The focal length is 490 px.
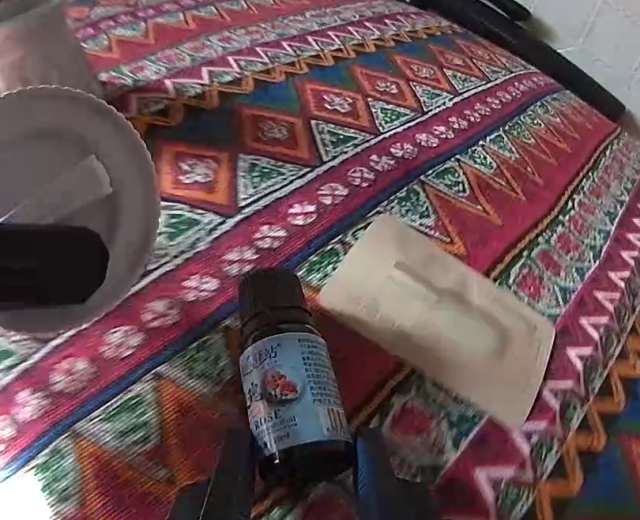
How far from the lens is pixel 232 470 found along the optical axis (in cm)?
9.1

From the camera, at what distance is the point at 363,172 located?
0.19m

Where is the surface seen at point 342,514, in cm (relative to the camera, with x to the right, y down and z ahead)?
(0.6, 6.2, 10.7)

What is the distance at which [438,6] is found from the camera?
1.324 feet

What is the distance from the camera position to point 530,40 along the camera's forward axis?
381 mm

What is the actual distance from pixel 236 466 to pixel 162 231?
9.0 centimetres

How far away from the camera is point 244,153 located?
18.9 centimetres

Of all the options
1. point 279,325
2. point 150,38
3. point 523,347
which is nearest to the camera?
point 279,325

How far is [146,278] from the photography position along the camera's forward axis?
0.471 ft

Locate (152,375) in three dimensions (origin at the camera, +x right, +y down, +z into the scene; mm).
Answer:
(-45, 31, 124)

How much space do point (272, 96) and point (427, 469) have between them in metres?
0.17

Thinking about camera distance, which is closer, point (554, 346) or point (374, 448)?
point (374, 448)

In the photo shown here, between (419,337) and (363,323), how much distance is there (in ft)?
0.06

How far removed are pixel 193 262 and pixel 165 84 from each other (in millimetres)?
115

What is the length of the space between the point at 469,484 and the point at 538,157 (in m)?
0.17

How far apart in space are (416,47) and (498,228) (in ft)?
0.53

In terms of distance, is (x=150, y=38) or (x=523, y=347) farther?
(x=150, y=38)

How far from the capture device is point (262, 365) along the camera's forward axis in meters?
0.11

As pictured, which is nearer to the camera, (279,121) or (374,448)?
(374,448)

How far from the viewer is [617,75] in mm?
360

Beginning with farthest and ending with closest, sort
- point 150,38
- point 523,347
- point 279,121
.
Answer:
point 150,38 → point 279,121 → point 523,347

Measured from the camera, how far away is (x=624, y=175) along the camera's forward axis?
0.25 m

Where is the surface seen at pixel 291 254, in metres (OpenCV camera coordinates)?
(-0.009, -0.002, 0.158)
